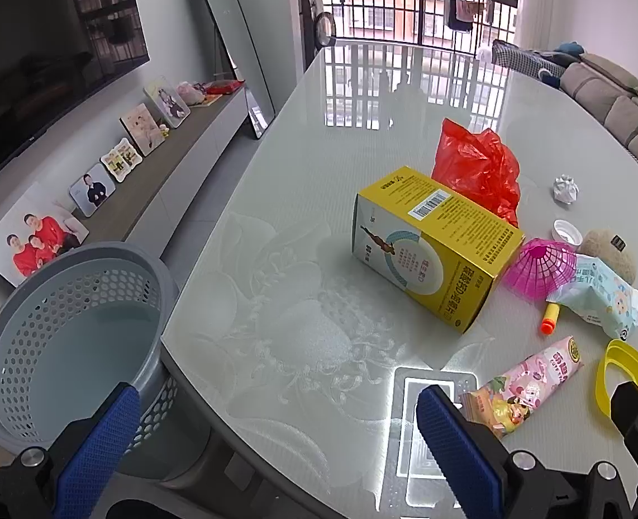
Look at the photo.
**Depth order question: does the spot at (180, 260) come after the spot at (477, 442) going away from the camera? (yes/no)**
Yes

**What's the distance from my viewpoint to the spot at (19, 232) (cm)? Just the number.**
65.5

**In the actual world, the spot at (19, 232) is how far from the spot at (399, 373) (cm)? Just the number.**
96.7

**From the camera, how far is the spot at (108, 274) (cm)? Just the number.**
36.9

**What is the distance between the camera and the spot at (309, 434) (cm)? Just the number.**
18.9

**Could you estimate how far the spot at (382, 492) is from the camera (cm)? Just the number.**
16.2

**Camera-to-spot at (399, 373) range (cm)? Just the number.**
21.8

